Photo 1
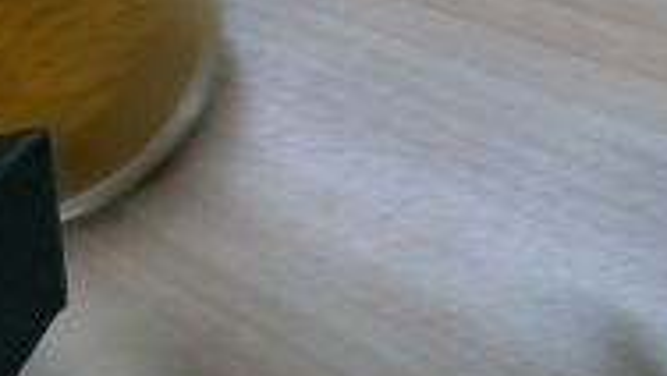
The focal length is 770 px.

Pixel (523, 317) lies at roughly ten centimetres from the camera.
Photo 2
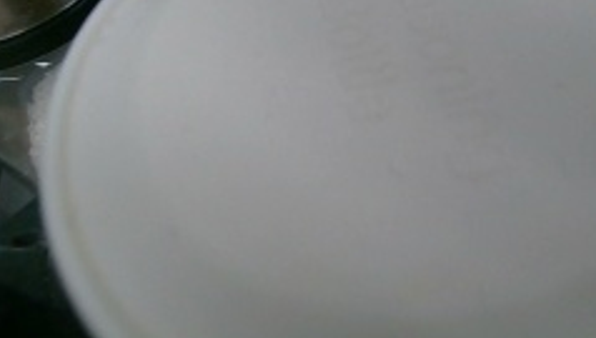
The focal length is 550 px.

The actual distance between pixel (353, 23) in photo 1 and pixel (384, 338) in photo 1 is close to five centimetres.
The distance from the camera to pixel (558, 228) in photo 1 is ten centimetres.
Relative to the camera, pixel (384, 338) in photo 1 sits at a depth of ten centimetres.
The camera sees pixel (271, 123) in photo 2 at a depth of seven centimetres.
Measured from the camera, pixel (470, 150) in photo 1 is ten centimetres away.
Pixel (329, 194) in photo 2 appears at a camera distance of seven centimetres.
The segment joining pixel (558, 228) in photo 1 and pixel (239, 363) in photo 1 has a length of four centimetres.
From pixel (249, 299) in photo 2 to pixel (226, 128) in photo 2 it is two centimetres.
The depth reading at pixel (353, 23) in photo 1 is eleven centimetres.
